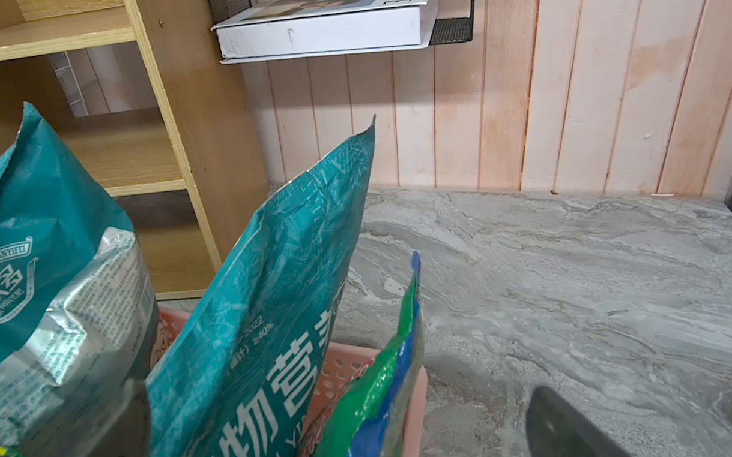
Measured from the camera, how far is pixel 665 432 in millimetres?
372

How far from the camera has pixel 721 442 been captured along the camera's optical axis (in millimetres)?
365

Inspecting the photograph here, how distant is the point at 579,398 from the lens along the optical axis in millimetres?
397

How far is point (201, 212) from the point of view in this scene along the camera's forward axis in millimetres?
452

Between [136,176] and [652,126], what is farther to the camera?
[652,126]

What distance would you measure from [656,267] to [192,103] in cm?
56.7

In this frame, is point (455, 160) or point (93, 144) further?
point (455, 160)

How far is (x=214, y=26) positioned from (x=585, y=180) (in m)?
0.577

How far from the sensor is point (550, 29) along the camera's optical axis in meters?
0.537

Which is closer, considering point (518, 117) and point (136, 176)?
point (136, 176)

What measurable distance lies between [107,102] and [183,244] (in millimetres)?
339

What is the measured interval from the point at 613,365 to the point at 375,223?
32.8 cm

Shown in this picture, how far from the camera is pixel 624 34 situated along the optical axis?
0.524 m

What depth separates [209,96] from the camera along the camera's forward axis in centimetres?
46.2

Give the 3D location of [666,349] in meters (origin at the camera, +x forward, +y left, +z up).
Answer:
(0.428, -0.288, -0.106)

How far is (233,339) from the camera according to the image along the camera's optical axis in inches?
6.33

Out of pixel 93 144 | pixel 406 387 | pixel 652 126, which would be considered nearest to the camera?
pixel 406 387

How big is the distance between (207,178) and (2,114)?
32.0 cm

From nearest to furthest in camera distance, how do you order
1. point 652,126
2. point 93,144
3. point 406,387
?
point 406,387 < point 93,144 < point 652,126

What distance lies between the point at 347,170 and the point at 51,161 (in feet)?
0.503

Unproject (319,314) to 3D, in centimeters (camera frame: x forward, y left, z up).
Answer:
(19.2, 2.3, -3.6)

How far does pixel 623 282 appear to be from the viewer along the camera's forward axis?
49.5 centimetres

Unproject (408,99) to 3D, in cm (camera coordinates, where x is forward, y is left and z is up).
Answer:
(63.2, -6.4, 19.4)
